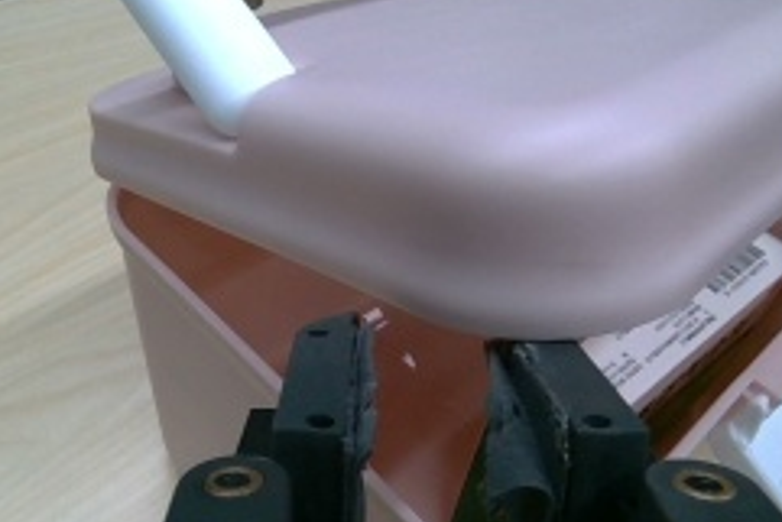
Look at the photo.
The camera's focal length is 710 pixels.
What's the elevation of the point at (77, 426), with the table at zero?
0.0 inches.
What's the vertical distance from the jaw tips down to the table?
6.4 inches.
